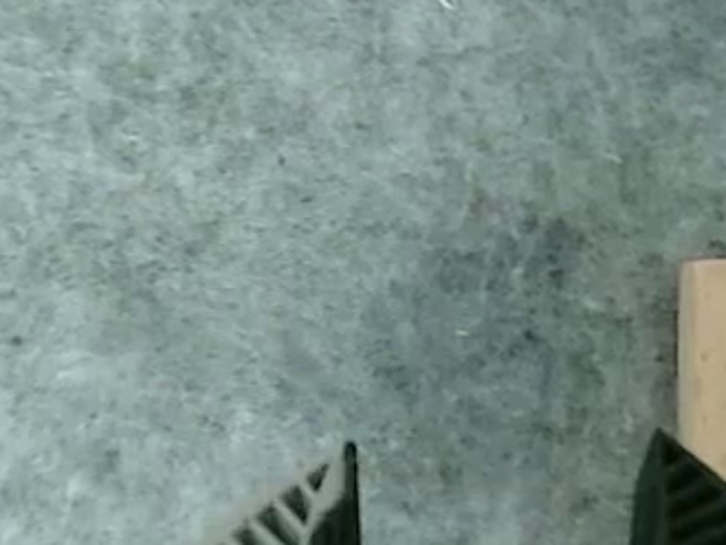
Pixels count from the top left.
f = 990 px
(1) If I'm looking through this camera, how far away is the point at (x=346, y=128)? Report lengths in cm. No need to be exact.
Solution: 16 centimetres
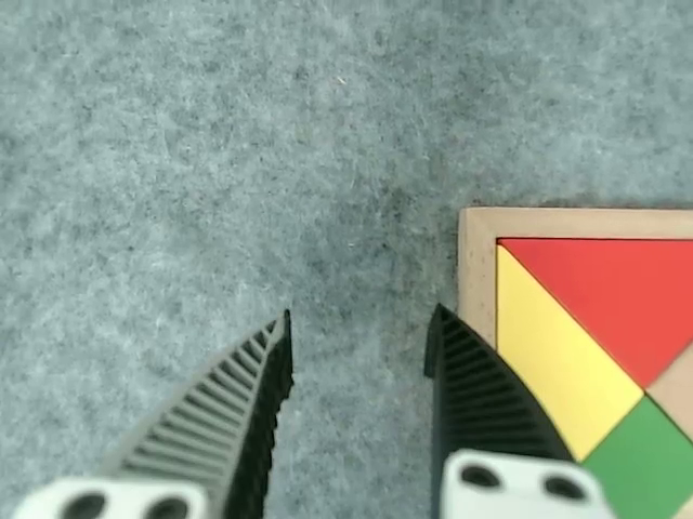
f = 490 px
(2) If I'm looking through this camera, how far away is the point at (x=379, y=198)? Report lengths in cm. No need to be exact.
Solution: 15 centimetres
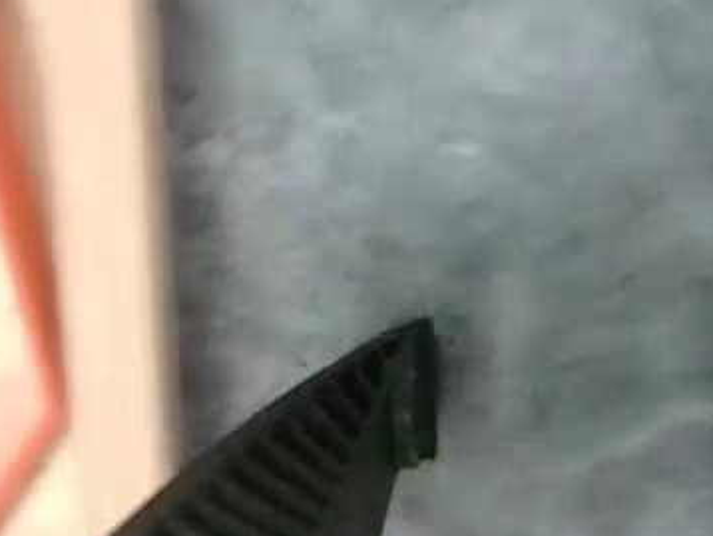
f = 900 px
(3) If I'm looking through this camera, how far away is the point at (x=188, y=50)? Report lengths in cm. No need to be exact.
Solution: 11 centimetres
